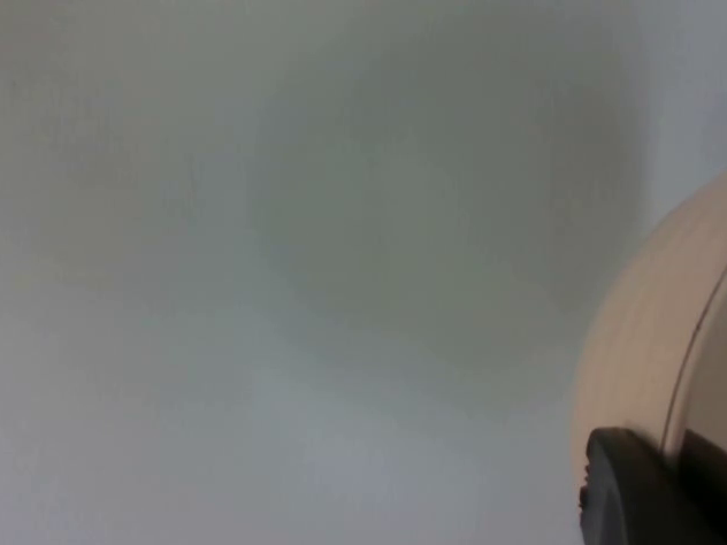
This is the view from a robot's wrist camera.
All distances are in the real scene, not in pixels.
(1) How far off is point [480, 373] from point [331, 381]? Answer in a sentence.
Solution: Between point [331, 381] and point [480, 373], the distance is 0.057 m.
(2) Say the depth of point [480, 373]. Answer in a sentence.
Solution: From the lens, point [480, 373] is about 0.264 m away.
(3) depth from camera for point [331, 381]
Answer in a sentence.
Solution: The camera sees point [331, 381] at a depth of 0.247 m.
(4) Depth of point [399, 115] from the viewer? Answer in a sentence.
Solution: The z-distance from the camera to point [399, 115] is 0.239 m.
